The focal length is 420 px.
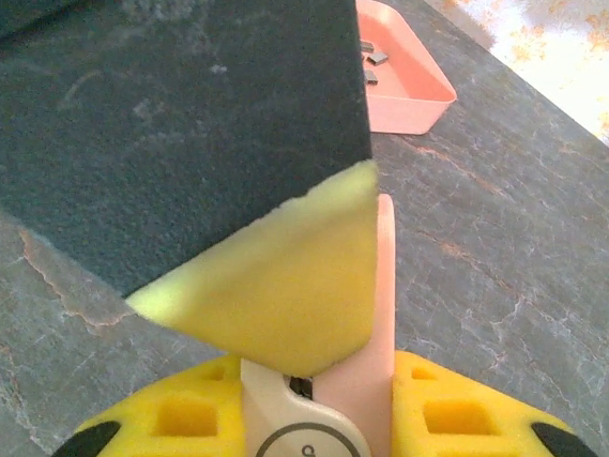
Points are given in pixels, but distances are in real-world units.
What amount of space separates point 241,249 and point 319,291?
1.5 centimetres

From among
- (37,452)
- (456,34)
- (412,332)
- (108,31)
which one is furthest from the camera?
(456,34)

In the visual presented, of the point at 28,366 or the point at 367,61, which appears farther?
the point at 367,61

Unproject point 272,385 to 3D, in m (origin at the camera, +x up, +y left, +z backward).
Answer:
(-0.028, 0.006, -0.075)

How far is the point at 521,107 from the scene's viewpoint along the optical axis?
49.4 cm

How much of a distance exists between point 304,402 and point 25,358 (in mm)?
177

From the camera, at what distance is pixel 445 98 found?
14.97 inches

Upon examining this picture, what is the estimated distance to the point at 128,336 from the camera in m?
0.214

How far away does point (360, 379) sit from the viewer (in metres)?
0.077

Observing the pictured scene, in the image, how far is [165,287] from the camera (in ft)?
0.170

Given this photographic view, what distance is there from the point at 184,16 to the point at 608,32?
593 mm

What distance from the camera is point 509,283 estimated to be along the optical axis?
1.006ft

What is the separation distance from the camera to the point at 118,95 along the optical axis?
46 mm

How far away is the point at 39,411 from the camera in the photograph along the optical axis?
0.186 meters

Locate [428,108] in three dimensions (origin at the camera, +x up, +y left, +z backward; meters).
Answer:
(0.105, -0.109, -0.360)

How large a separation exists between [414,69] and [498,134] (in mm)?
115

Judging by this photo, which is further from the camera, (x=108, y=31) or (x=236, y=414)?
(x=236, y=414)
